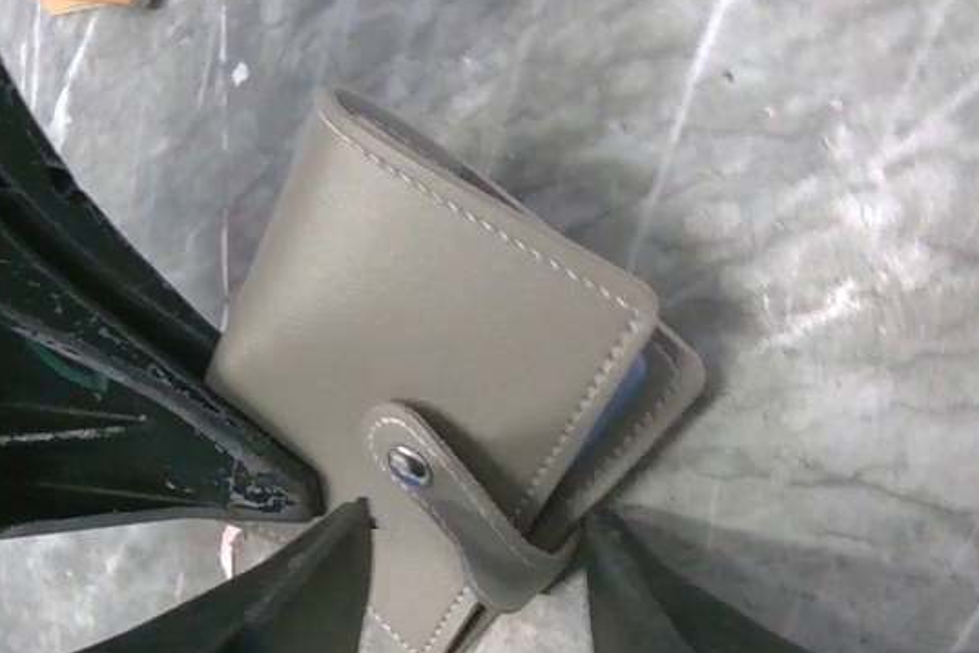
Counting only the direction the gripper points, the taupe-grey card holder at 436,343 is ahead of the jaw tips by 18 mm.
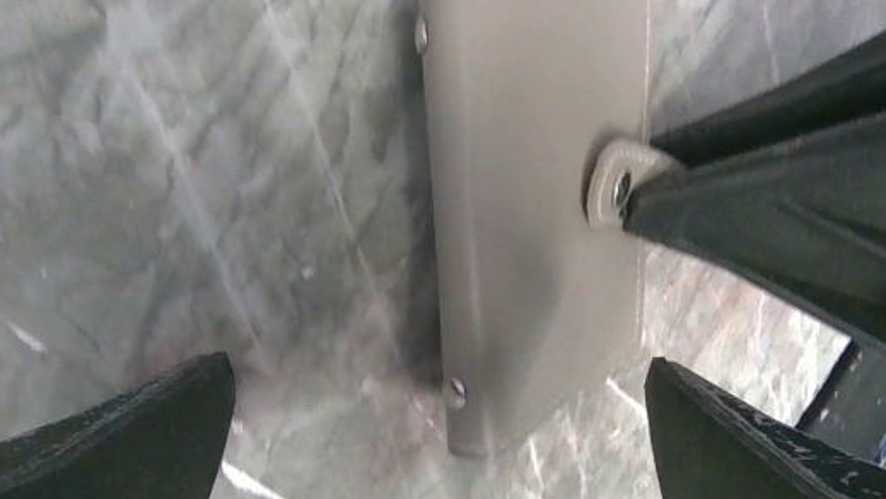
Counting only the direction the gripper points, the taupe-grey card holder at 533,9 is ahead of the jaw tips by 60 mm.
